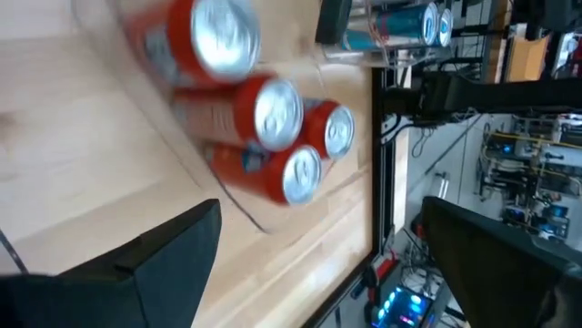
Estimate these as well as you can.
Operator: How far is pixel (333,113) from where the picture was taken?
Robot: 29 cm
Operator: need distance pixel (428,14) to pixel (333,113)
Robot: 23 cm
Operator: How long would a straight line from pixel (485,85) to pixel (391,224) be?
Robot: 44 cm
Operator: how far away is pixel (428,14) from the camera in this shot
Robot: 39 cm
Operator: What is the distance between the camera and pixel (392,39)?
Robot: 42 cm
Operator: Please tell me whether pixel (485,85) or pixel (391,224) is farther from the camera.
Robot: Pixel (391,224)
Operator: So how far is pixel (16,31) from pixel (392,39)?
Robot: 41 cm
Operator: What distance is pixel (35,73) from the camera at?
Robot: 23 cm
